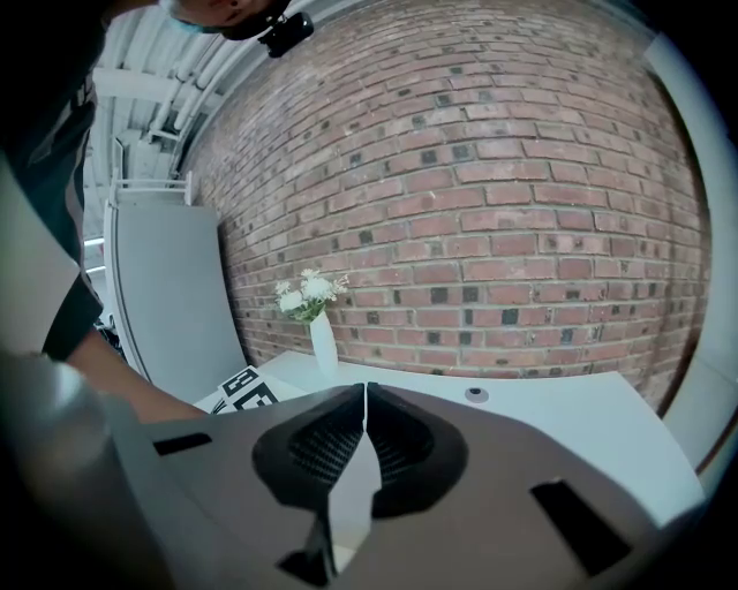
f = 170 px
I need the actual distance from the surface at (336,348) to the vase at (323,342), not the on-screen one. Answer in meters. No need to be exact. Answer in JSON.
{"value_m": 0.05}
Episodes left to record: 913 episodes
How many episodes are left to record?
913 episodes
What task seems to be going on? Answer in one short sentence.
A thin, pale item seems to be held between the gripper's fingers above the table.
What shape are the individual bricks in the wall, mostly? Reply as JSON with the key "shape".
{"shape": "rectangular"}
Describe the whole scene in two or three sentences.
A gripper with dark, textured fingers is seen up close over a pale tabletop, with a brick wall behind it. Flowers stand in a slim holder on the table near some black-and-white printed markers. A person in dark clothing is at the left, in front of a tall grey panel and a ceiling with exposed pipes.
What's the range from the camera to the vase at (323,342), in meters? No need to be exact. Answer in JSON.
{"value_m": 0.52}
Guess how far the surface at (511,345) is from the lens. Answer in meters. No need to be exact. Answer in JSON.
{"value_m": 0.36}
Tell me the distance from the camera to the surface at (336,348). Answer in meters. No need to be exact. Answer in JSON.
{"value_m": 0.55}
